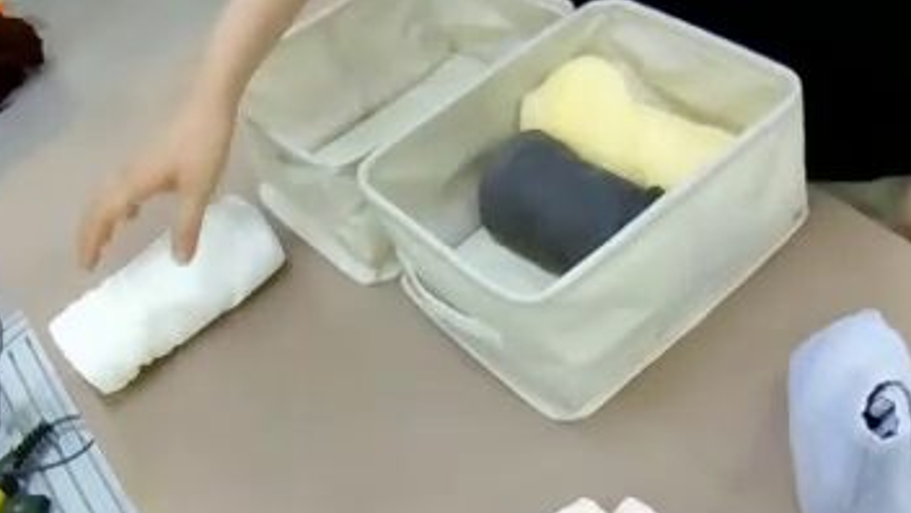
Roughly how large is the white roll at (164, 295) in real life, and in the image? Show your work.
Actual size ≈ 21.3 cm
Endpoints: (70, 363), (267, 222)
Size in the image = √((267 − 70)² + (363 − 222)²) = 242 px
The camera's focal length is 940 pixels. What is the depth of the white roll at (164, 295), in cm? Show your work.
Depth = focal length × actual size / size in the image = 940 × 21.3 / 242 = 82.7 cm
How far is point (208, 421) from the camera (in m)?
0.770
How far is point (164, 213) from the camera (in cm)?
95.0
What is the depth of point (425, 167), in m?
0.737
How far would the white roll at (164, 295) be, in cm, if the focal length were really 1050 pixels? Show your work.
Depth = focal length × actual size / size in the image = 1050 × 21.3 / 242 = 92.4 cm
